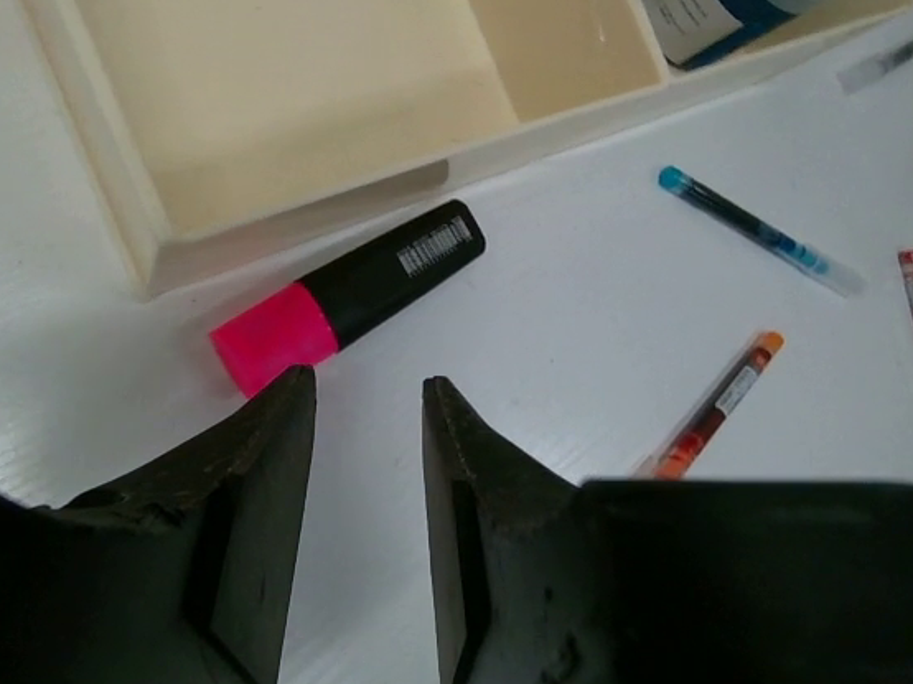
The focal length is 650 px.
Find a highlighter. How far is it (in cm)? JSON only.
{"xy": [330, 309], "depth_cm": 20.8}
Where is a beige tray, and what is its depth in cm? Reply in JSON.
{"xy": [279, 78], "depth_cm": 22.6}
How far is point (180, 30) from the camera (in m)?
0.214
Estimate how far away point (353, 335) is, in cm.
21.3
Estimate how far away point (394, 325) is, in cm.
23.3
